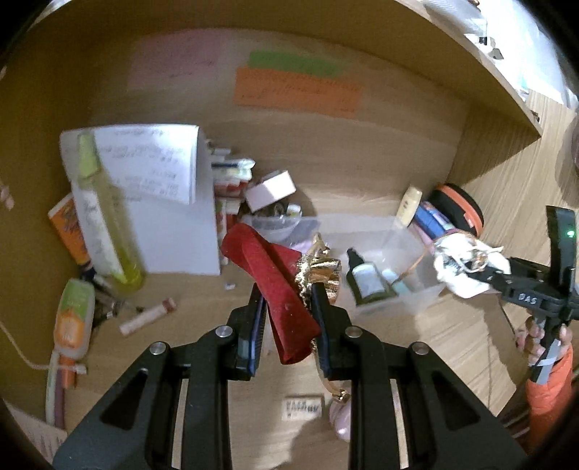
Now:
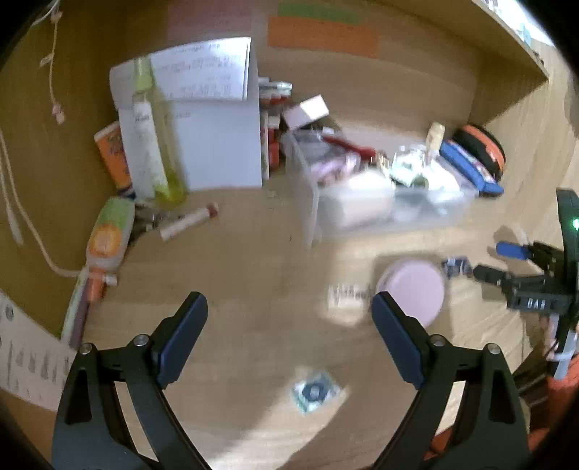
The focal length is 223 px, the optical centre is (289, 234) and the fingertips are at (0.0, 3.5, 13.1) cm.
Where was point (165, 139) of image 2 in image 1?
[116, 224]
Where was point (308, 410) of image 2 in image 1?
out of view
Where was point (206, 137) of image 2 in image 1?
[159, 225]
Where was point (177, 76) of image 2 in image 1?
[121, 162]
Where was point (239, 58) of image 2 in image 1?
[184, 153]
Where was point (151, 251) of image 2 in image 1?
[113, 345]
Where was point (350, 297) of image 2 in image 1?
[302, 410]
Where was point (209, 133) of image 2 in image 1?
[162, 221]
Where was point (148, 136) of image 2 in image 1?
[98, 227]
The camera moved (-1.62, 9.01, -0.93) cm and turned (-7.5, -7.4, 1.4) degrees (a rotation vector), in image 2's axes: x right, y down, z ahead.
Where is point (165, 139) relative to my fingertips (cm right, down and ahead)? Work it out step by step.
Same point in image 1: (116, 224)
Lens distortion: too large to triangulate
Estimated depth: about 23.5 cm
Right of the camera: about -16.0 cm
Down from the camera: about -12.2 cm
Offset = (right, down, depth) - fingertips = (-16.0, -12.2, 23.5) - (0.0, 3.5, 13.1) = (-16.0, -15.7, 10.4) cm
Is that point where the fingertips would close? no
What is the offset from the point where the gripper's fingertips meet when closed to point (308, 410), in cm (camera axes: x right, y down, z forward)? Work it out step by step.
Same point in image 1: out of view, so can't triangulate
Estimated depth: about 12.8 cm
Right of the camera: about 1.4 cm
Down from the camera: about 13.2 cm
Offset = (right, down, depth) - fingertips = (1.4, 13.2, 12.8) - (0.0, 3.5, 13.1) = (1.4, 9.7, -0.3) cm
Is that point where the fingertips would close? no
